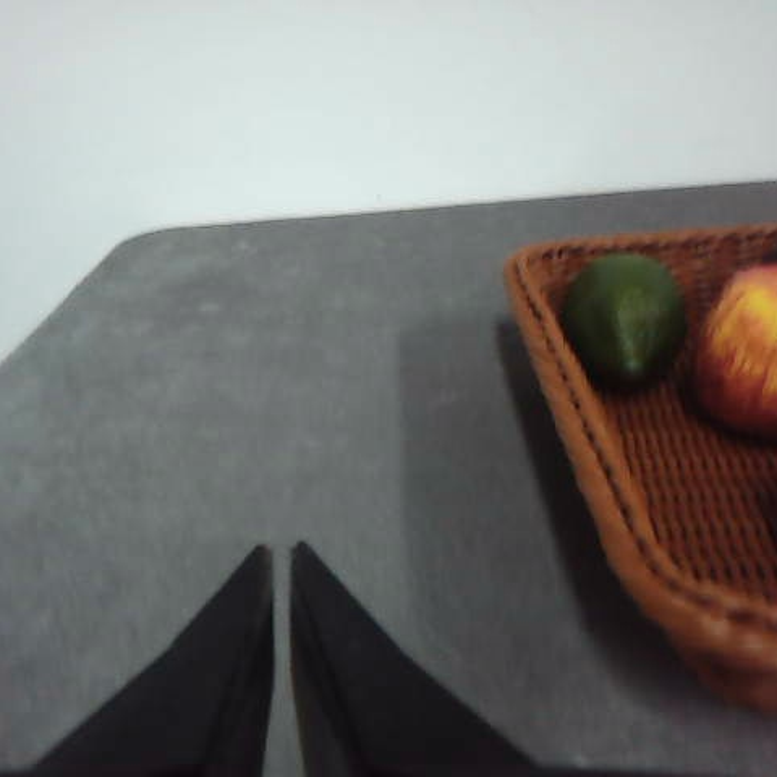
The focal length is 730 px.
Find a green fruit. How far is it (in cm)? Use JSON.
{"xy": [624, 316], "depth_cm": 34.7}
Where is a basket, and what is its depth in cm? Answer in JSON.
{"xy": [659, 484], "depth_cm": 30.9}
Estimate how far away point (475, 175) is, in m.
0.690
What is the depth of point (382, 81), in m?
0.661
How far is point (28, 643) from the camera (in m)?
0.286
